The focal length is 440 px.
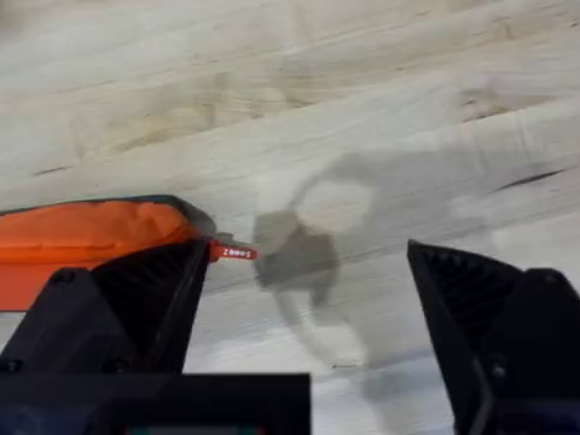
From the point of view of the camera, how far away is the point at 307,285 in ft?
1.211

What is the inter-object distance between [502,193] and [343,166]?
0.429 ft

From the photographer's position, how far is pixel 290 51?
0.372 meters

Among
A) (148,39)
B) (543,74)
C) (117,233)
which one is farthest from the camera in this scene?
(148,39)

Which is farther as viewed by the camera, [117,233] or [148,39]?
[148,39]

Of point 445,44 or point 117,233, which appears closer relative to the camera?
point 117,233

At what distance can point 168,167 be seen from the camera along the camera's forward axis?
14.99 inches

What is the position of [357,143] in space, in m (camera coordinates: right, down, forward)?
(0.056, -0.062, 0.366)

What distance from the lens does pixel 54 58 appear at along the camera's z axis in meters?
0.391

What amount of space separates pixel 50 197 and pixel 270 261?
200 millimetres

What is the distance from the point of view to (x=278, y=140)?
0.372 m

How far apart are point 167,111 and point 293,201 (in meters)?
0.133

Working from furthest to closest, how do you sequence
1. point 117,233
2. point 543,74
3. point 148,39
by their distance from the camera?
point 148,39
point 543,74
point 117,233

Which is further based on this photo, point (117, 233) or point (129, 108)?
point (129, 108)

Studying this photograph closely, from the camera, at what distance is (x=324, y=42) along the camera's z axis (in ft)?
1.213

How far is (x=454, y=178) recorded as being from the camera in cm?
35.8

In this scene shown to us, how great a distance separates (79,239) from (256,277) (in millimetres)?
139

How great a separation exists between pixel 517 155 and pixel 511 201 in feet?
0.124

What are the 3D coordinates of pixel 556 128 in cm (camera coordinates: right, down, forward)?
(21.6, -7.2, 35.1)

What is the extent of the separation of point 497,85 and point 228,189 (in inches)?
9.37

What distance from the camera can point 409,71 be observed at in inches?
14.28

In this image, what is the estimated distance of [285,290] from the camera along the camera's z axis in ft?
1.217

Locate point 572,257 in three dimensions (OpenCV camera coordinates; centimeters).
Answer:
(22.7, 3.3, 34.9)
